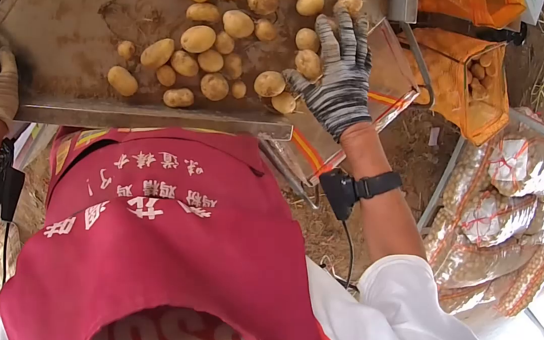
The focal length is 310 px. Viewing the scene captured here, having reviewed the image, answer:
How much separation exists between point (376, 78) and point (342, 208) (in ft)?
3.104

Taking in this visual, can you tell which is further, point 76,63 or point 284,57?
point 284,57

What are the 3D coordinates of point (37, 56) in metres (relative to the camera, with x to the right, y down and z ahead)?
(-0.330, -0.146, 0.321)

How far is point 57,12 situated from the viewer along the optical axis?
302mm

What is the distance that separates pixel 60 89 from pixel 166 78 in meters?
0.168

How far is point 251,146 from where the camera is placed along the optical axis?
0.379 m

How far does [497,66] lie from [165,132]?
38.71 inches

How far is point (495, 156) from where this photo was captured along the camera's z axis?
1158 mm

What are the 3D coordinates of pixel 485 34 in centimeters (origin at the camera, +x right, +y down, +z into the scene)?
(122.4, -68.5, 130.5)

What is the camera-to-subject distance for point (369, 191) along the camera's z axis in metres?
0.389

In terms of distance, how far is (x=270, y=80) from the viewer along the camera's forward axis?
1.346 ft

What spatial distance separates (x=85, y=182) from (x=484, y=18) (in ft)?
3.096

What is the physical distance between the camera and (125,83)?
36.3cm

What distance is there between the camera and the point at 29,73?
12.84 inches

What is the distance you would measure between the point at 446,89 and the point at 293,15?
634 millimetres

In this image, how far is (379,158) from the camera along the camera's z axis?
1.332 ft

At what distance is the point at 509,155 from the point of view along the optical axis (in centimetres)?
107.1

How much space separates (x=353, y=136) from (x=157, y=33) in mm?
300

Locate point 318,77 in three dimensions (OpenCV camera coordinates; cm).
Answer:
(6.6, -12.7, 41.3)
